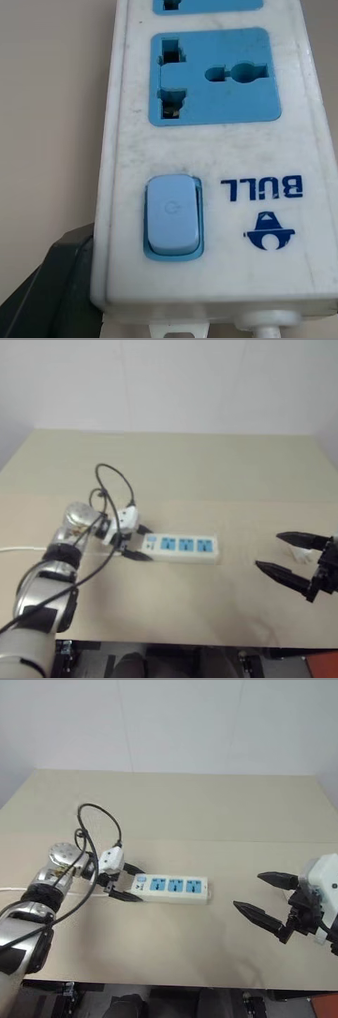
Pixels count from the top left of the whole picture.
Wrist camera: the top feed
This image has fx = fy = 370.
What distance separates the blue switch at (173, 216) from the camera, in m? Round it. About 0.08m.
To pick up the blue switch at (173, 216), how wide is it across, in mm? Something like 12mm.
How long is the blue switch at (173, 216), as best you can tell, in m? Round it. About 0.02m, I think.
